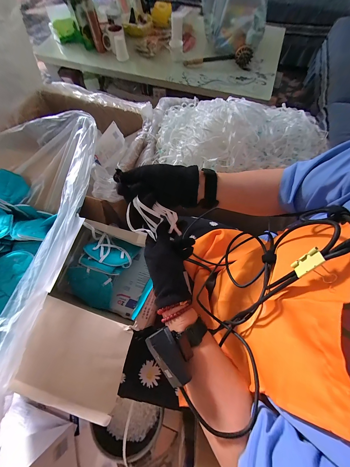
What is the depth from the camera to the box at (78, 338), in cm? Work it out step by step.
Edges: (86, 228), (22, 395)
Actual span across the line of sight ≈ 42.8 cm
Span in the image = √((86 − 22)² + (395 − 228)²) = 179 px
Focal length ≈ 180 px
Distance = focal length × actual span / span in the image = 180 × 42.8 / 179 = 43.0 cm
